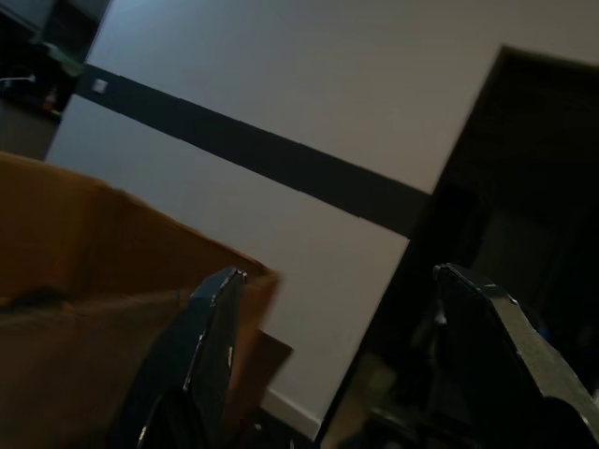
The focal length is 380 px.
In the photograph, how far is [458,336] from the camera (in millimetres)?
89

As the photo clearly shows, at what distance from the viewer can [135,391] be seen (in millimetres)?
65

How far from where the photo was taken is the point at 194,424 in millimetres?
67

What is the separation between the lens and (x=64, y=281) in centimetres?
52.5

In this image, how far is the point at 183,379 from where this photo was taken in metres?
0.065

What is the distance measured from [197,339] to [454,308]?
0.063 m

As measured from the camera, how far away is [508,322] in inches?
2.93

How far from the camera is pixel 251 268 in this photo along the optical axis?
486 millimetres

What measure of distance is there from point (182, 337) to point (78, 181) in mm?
513

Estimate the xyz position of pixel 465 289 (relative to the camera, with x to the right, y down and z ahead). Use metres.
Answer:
(0.040, 0.017, 0.092)

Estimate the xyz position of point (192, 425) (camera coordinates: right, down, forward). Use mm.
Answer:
(-20, 36, 66)

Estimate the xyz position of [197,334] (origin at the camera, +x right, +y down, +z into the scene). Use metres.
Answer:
(-0.021, 0.022, 0.075)

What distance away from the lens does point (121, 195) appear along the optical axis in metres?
0.523

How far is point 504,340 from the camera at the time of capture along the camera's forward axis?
7.3 cm
